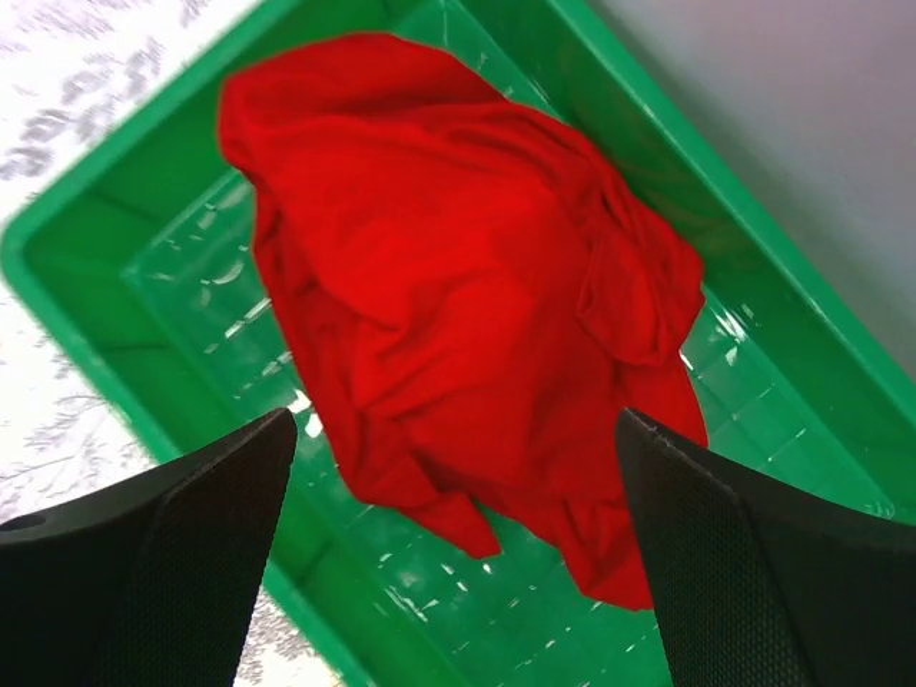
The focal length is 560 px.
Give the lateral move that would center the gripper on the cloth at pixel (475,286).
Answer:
right by 0.3 inches
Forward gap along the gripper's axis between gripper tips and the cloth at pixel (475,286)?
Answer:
2.6 inches
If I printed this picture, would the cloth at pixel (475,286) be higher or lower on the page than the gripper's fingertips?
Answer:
higher
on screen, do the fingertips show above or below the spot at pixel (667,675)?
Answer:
above
